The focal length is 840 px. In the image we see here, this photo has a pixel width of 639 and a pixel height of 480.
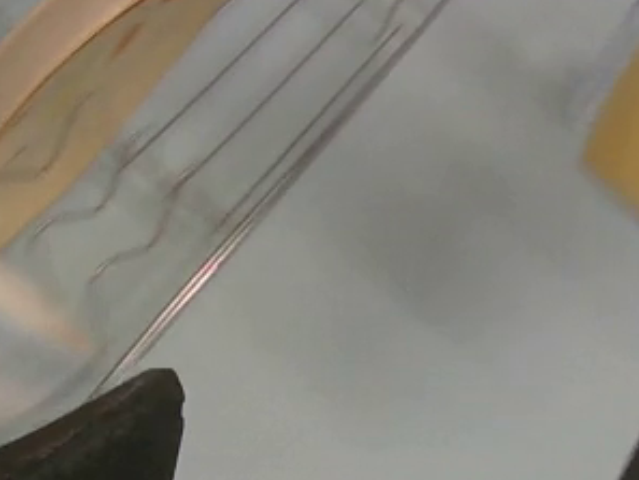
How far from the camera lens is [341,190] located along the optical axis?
0.518m

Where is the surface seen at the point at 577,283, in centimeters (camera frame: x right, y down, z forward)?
(17.0, 2.8, 53.5)

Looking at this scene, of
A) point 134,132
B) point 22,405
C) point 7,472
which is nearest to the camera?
point 7,472

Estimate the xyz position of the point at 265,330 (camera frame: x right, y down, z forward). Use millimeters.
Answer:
(-28, 50, 470)

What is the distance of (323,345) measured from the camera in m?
0.474

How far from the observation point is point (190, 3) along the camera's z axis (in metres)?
0.402

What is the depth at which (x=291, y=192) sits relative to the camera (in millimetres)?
508

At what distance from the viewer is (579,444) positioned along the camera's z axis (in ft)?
1.599

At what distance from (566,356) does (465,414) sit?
0.271 feet

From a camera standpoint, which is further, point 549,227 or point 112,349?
point 549,227

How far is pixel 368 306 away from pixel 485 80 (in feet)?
0.643

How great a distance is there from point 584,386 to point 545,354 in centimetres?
3.2

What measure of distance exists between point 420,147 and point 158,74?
0.589 feet

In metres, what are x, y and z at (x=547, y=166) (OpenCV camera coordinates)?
(0.157, -0.050, 0.567)

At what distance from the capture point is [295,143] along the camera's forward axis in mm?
521

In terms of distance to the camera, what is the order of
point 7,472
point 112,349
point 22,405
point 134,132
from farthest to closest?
point 134,132 → point 112,349 → point 22,405 → point 7,472

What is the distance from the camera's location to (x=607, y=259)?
1.799 feet

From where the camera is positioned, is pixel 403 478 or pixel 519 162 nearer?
pixel 403 478

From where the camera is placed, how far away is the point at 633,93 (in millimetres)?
319

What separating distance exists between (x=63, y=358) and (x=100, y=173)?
17.3 cm

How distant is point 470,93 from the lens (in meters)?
0.575

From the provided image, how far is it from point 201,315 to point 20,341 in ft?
0.500

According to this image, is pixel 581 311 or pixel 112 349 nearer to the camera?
pixel 112 349
